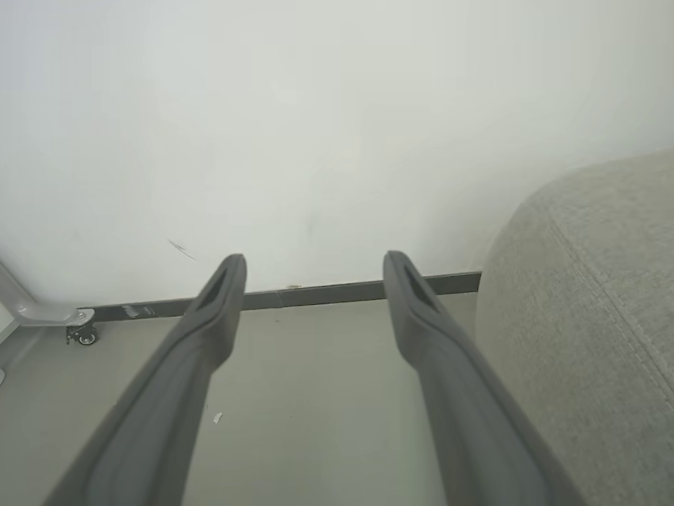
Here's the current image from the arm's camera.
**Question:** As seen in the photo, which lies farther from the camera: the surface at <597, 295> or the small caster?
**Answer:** The small caster

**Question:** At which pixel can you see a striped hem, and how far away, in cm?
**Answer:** I can't find the striped hem in this picture.

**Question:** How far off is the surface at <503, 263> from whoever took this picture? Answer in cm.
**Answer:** Roughly 31.8 centimetres

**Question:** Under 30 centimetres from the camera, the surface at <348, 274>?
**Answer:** No

